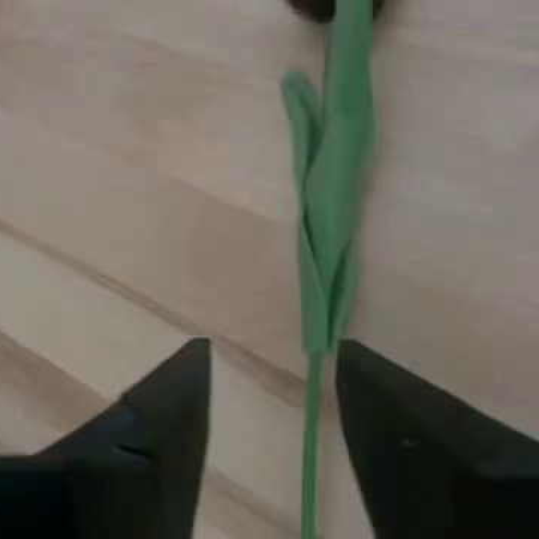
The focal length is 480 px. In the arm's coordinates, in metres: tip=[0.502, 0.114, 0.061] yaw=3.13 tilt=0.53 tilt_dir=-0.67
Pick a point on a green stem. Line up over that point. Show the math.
Green stem: at (313, 387)
Where the gripper would land: (333, 322)
Offset right in the image: about -0.008 m
Offset up in the image: about -0.024 m
Image right, in the arm's axes = (cos(yaw), sin(yaw)) = (cos(3.13), sin(3.13)) = (-1.000, 0.012)
Image up, in the arm's axes = (-sin(yaw), cos(yaw)) = (-0.012, -1.000)
Move = offset right * image right + offset up * image up = -0.008 * (-1.000, 0.012) + (-0.024) * (-0.012, -1.000) = (0.008, 0.024) m
Target = tip + move = (0.502, 0.114) + (0.008, 0.024) = (0.510, 0.138) m
Length of the move = sqrt(0.008^2 + 0.024^2) = 0.025 m
Lined up to begin with (within 0.02 m)? 0.025 >= 0.02, so no
